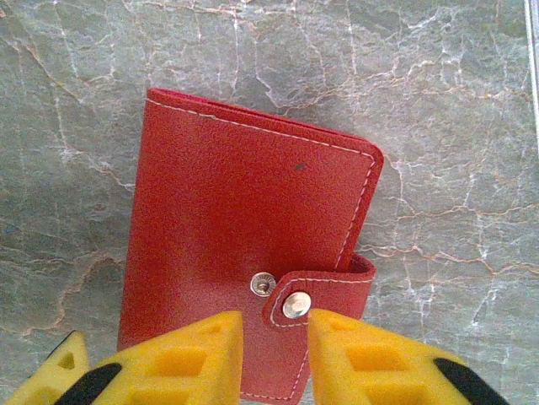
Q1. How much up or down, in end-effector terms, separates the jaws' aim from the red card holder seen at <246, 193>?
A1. 0.030 metres up

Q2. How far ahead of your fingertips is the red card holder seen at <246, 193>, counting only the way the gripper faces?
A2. 0.022 metres

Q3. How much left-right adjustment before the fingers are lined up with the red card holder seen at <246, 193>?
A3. 0.008 metres left

